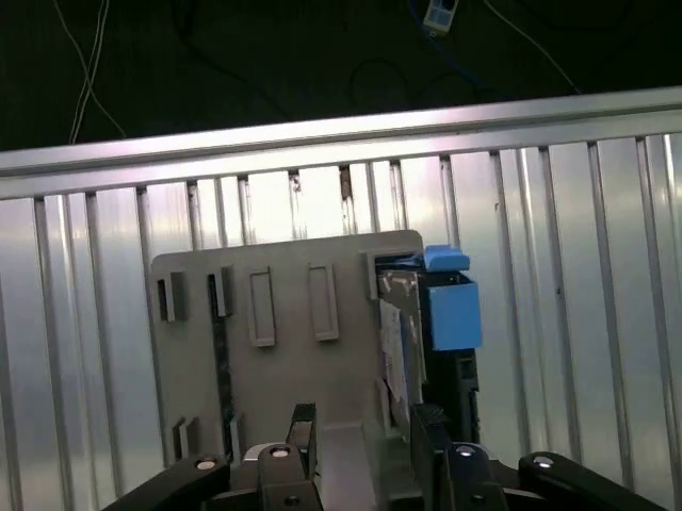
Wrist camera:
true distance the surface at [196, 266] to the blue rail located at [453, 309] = 215 millimeters
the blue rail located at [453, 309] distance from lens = 172 millimeters
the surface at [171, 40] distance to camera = 1164 millimeters
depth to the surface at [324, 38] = 1163 millimeters
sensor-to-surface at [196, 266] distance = 321 millimeters
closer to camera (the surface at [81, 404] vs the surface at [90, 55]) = the surface at [81, 404]
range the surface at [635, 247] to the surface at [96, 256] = 428 millimeters
